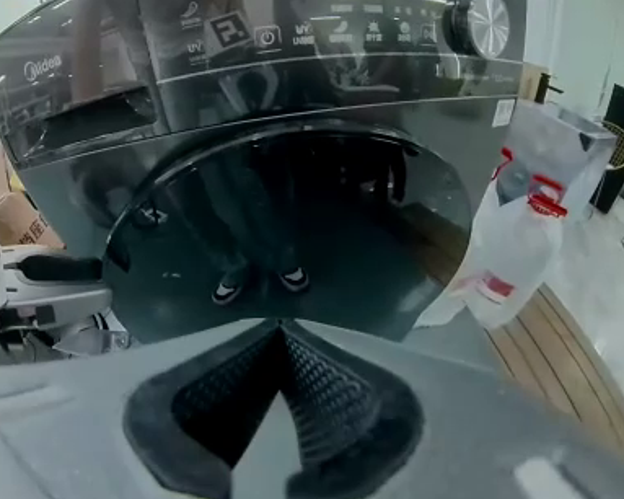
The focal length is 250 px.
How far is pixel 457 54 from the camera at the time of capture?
0.163 m

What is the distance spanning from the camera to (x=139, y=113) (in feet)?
0.462

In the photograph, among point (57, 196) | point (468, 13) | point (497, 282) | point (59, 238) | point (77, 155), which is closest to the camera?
point (468, 13)

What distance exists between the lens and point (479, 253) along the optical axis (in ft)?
1.730

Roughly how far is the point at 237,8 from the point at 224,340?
19.2 cm

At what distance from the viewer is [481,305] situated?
794 mm

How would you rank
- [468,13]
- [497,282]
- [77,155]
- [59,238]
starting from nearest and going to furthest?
[468,13], [77,155], [59,238], [497,282]

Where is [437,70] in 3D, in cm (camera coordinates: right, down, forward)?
(11.6, -15.0, 17.0)

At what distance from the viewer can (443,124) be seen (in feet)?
0.705

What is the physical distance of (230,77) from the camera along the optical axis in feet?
0.459

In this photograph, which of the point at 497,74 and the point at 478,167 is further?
the point at 478,167

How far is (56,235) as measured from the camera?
21.1 centimetres

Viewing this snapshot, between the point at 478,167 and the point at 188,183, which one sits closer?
the point at 188,183

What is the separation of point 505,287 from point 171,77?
0.956 m

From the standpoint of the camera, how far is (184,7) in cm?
9.8

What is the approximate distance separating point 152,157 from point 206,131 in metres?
0.054

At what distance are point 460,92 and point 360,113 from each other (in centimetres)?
11.2

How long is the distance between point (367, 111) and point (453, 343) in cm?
79.4

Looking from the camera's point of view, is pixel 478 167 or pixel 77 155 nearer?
pixel 77 155

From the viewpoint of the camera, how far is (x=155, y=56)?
0.115 meters

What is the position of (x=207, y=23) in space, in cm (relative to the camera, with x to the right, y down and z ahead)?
(-6.7, -14.7, 11.0)

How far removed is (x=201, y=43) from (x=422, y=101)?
19.2 cm

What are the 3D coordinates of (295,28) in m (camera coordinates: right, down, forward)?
(-0.008, -0.149, 0.126)
